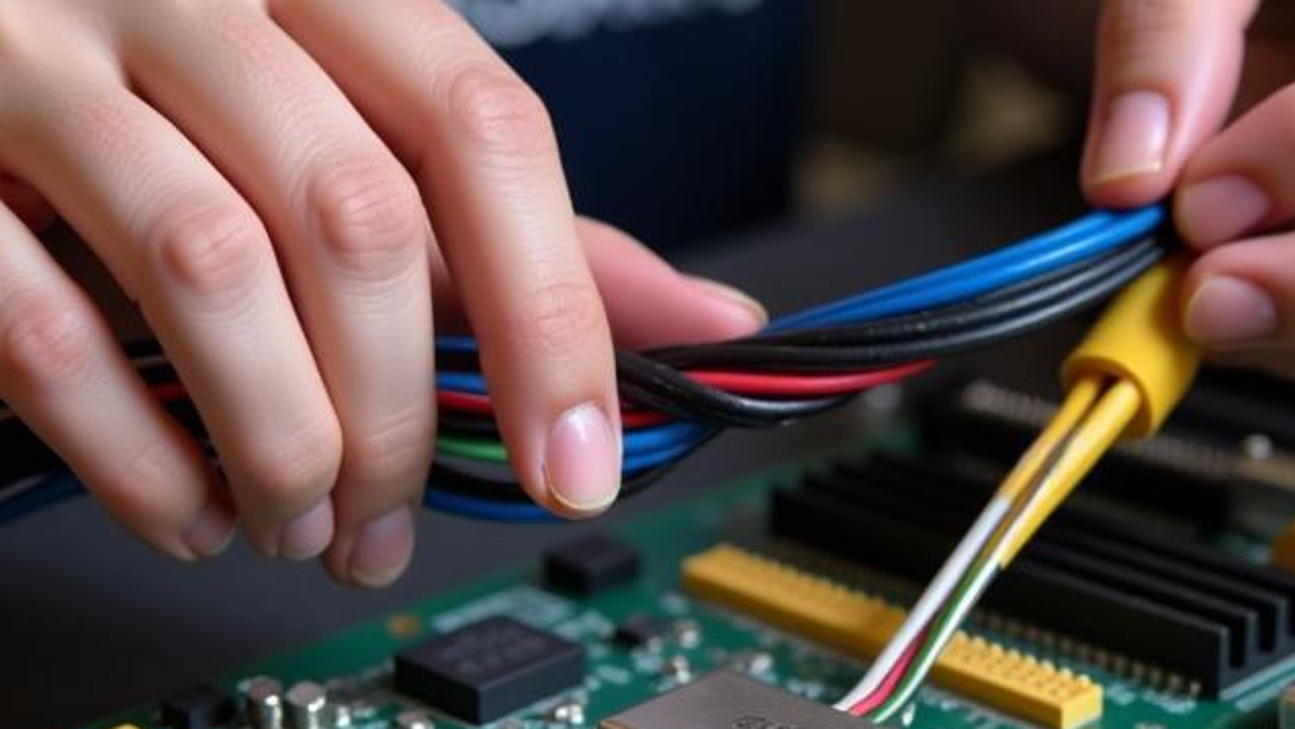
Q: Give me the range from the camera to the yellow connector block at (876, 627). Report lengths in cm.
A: 44.7 centimetres
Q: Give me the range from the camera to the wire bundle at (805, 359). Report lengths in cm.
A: 43.7 centimetres
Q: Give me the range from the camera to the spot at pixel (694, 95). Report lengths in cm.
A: 73.3 centimetres
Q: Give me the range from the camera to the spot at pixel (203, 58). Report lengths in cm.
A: 41.4 centimetres
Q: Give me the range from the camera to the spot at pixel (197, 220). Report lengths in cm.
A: 40.5 centimetres
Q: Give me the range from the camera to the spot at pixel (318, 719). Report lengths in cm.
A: 42.9 centimetres
